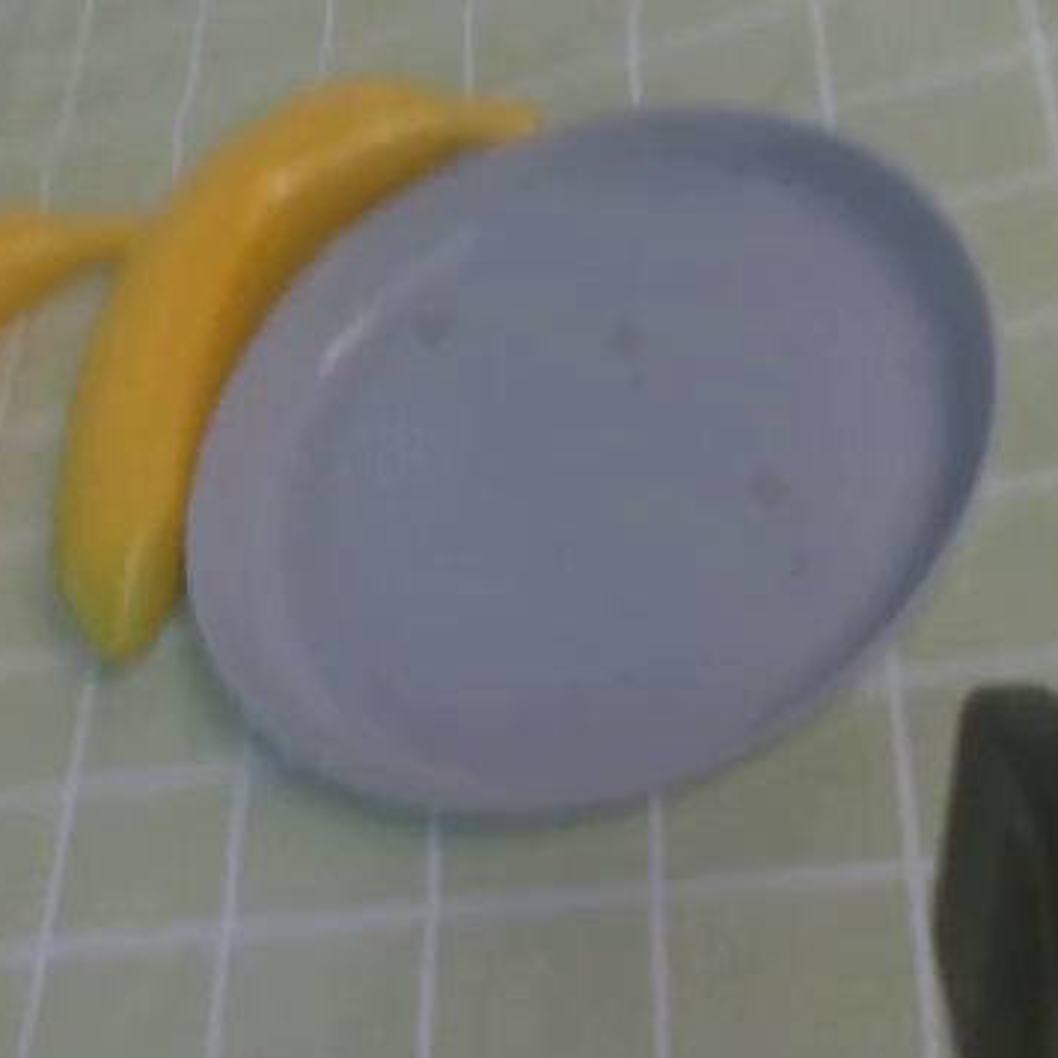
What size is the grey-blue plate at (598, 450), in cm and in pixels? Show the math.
Real size ≈ 18.7 cm
Edge pixels: (194, 609), (990, 319)
Size in the image = sqrt((990 - 194)^2 + (609 - 319)^2) = 847 px
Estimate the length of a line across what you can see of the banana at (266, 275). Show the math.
Real size ≈ 16.1 cm
Edge pixels: (57, 557), (410, 83)
Size in the image = sqrt((410 - 57)^2 + (557 - 83)^2) = 591 px
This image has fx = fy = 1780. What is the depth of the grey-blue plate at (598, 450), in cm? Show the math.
Depth = focal length * real size / size in the image = 1780 * 18.7 / 847 = 39.3 cm
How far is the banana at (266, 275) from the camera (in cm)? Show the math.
Depth = focal length * real size / size in the image = 1780 * 16.1 / 591 = 48.5 cm
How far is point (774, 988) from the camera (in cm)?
32.4
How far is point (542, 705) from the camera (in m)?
0.38
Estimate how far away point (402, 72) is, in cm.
53.4
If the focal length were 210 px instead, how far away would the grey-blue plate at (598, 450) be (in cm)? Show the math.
Depth = focal length * real size / size in the image = 210 * 18.7 / 847 = 4.6 cm
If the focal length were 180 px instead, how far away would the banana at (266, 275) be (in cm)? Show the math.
Depth = focal length * real size / size in the image = 180 * 16.1 / 591 = 4.9 cm
